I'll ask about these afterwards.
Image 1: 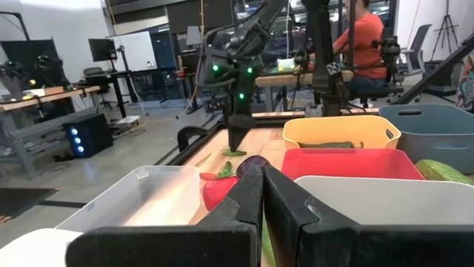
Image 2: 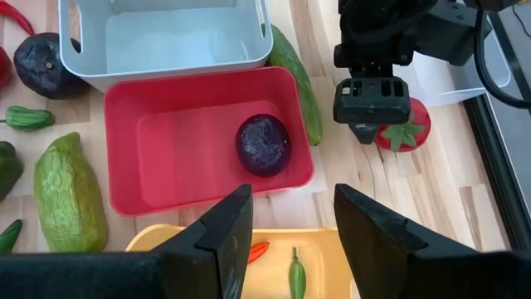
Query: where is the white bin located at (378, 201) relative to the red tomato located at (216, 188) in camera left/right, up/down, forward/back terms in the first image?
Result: 8.0 in to the right; 0.1 in down; 2.6 in back
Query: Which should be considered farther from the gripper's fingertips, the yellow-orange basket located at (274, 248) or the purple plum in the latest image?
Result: the yellow-orange basket
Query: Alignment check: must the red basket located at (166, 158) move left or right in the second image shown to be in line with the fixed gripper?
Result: right
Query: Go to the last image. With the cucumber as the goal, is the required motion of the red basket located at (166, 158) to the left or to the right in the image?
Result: right
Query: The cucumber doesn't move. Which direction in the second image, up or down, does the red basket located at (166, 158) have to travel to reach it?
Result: up
